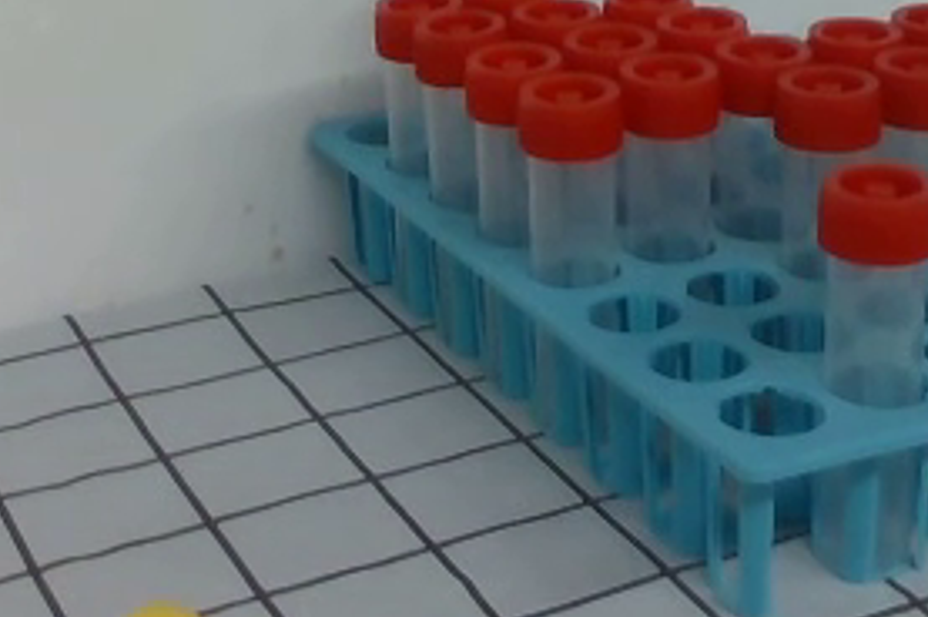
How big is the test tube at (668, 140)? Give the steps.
True size ≈ 6.0 cm
Edge pixels: (668, 55), (668, 259)
Apparent size = 259 − 55 = 204 px
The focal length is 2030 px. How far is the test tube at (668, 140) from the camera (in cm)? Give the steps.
Distance = focal length × true size / apparent size = 2030 × 6.0 / 204 = 59.7 cm
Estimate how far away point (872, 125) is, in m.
0.571
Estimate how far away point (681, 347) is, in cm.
54.7
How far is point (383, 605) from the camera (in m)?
0.516
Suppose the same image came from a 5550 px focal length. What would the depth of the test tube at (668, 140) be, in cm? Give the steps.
Distance = focal length × true size / apparent size = 5550 × 6.0 / 204 = 163.2 cm
